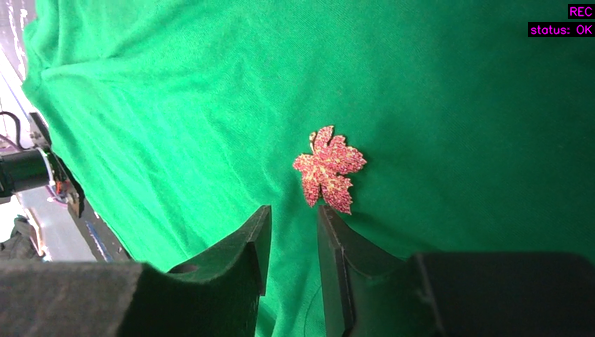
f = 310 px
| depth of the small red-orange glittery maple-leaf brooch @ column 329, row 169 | 14.9 centimeters |
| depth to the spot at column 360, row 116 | 13.2 centimeters |
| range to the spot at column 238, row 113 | 18.5 centimeters |
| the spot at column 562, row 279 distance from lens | 3.2 centimeters |
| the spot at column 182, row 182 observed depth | 25.0 centimeters |
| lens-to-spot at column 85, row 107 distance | 34.5 centimeters |
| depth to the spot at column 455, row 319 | 3.0 centimeters |
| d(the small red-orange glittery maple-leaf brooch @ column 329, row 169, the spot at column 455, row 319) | 12.0 centimeters |
